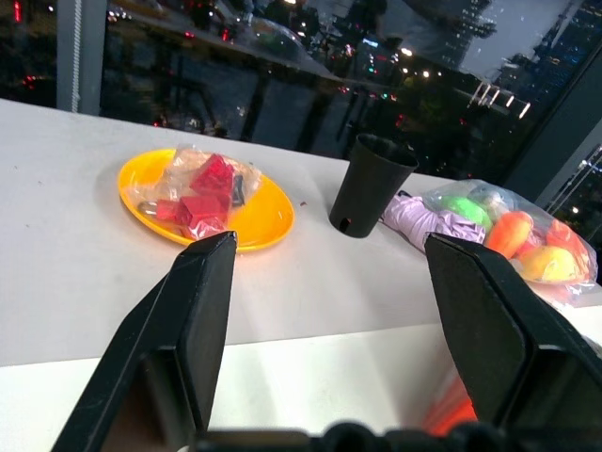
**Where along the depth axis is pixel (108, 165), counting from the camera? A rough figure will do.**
0.40 metres.

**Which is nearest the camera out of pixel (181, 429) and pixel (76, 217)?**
Pixel (181, 429).

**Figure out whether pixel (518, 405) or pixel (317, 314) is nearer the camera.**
Pixel (518, 405).

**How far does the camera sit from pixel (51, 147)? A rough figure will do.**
0.39 metres.

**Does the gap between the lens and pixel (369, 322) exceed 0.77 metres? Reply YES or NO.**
NO.

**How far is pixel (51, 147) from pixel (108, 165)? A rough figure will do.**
0.06 metres.

